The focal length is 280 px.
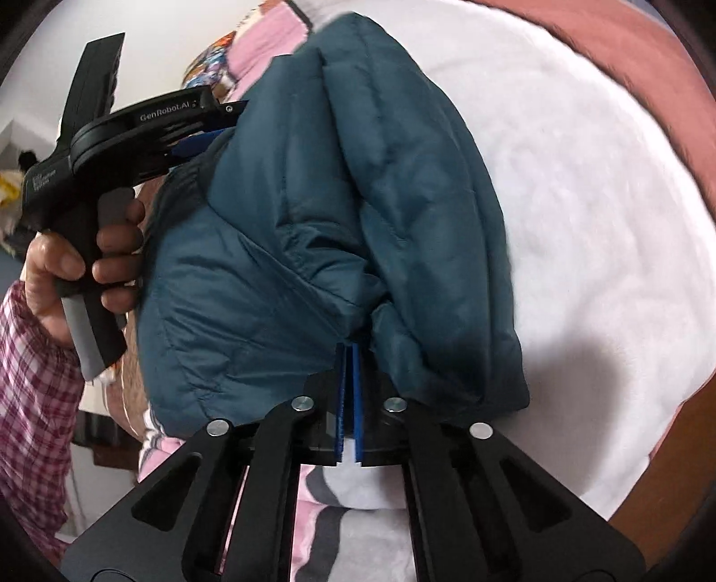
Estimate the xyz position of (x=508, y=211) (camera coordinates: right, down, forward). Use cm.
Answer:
(8.6, -4.2, 13.2)

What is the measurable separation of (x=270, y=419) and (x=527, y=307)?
121 millimetres

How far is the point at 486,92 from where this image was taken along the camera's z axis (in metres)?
0.16

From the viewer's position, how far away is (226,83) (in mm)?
798

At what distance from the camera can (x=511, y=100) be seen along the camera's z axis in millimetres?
146

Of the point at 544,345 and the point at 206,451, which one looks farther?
the point at 544,345

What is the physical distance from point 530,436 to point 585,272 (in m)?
0.09

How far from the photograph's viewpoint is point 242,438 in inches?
2.67

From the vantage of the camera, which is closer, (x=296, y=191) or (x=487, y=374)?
(x=487, y=374)

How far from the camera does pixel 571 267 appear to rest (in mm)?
106

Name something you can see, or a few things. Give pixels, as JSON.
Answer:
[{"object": "jacket", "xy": [313, 201]}]

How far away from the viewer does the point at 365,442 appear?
6.8 cm

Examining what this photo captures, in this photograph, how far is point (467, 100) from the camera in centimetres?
16.8

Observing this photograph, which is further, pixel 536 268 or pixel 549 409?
pixel 536 268

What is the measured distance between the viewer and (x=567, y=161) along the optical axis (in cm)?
11.6

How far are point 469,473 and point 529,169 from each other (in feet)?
0.53

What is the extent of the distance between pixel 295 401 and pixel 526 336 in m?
0.11

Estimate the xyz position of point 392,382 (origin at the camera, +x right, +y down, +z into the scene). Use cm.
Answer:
(1.3, 3.4, 9.4)
